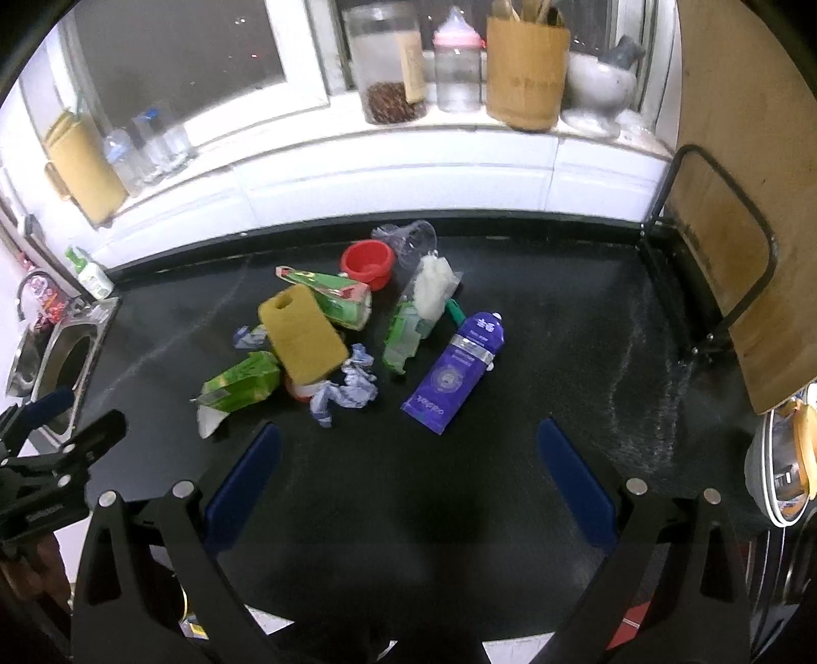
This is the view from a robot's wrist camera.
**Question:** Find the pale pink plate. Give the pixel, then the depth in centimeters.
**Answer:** Not found

**Question:** Can the camera see the red cup right now?
**Answer:** Yes

**Question:** Give the pixel coordinates of a purple tube.
**Answer:** [457, 365]

**Question:** Estimate depth: the green wrapper located at [432, 289].
**Answer:** 33 centimeters

**Question:** Where in the image can you see a utensil holder?
**Answer:** [526, 77]

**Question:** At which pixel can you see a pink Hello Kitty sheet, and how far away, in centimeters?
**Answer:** No pink Hello Kitty sheet in this image

